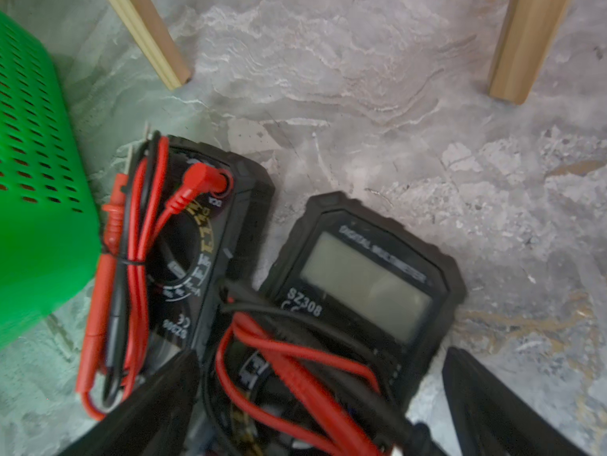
estimated depth of the black multimeter at <370, 276>:
4in
fingers-to-black multimeter at <370, 276> vertical offset, tool frame:
1in up
the black multimeter at <370, 276> L/R of the jaws:
right
